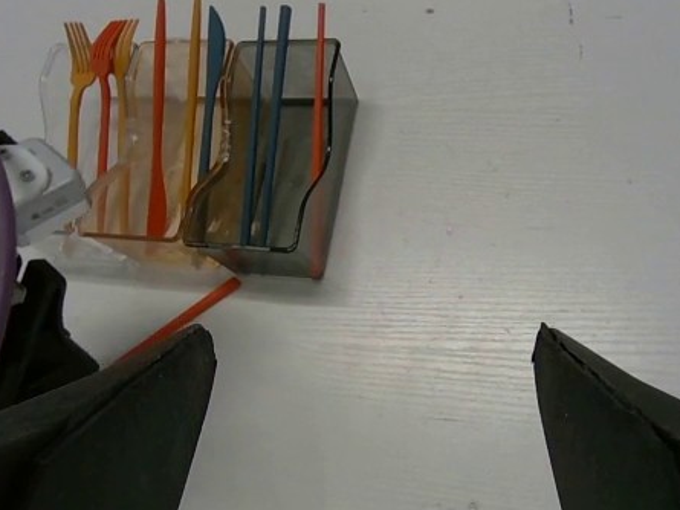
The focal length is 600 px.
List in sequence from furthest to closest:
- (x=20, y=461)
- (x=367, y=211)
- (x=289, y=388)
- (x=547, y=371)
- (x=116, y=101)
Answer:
1. (x=116, y=101)
2. (x=367, y=211)
3. (x=289, y=388)
4. (x=547, y=371)
5. (x=20, y=461)

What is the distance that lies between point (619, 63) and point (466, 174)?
0.138 meters

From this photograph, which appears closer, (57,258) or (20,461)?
(20,461)

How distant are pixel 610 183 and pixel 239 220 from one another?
25.9 cm

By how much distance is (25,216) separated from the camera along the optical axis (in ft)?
0.936

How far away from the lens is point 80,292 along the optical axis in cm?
48.2

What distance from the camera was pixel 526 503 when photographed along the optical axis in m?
0.332

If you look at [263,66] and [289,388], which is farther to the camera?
[263,66]

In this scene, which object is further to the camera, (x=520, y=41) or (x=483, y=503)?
(x=520, y=41)

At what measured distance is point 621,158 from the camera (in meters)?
0.390

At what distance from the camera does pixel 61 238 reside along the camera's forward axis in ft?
1.481

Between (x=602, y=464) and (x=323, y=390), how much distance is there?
307 millimetres

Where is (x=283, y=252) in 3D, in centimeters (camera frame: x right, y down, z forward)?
(-3.4, -0.1, 37.3)

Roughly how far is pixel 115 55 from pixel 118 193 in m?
0.106

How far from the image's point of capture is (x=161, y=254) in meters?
0.440

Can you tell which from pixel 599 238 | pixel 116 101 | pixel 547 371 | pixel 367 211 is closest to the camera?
pixel 547 371

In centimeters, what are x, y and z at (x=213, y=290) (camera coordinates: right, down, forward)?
(-9.1, 2.6, 44.7)

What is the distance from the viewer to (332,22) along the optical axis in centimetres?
50.9

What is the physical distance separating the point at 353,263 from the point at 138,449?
12.43 inches

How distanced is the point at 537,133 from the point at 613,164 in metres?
0.057

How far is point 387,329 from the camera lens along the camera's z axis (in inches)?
15.59

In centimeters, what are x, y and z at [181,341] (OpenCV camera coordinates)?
(-3.4, 1.9, 13.3)

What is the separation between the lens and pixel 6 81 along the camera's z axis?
1.959ft
